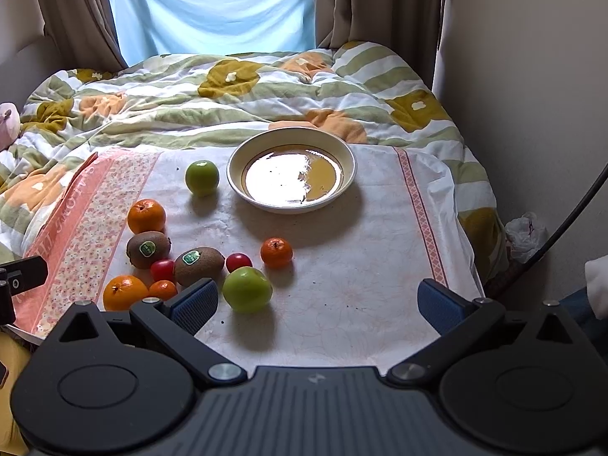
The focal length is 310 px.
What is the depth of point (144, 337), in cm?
7.5
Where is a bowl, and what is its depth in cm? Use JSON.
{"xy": [293, 139], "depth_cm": 55.5}
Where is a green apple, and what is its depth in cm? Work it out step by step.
Location: (247, 289)
Edge pixels: (233, 271), (260, 308)
Span in pixels = √((260 - 233)² + (308 - 271)²) = 46 px
Actual span ≈ 5.1 cm
Distance = focal length · actual span / span in pixels = 310 · 5.1 / 46 = 34.4 cm
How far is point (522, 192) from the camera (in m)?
0.844
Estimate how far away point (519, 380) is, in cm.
4.6
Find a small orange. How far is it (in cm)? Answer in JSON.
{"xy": [147, 215], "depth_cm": 39.8}
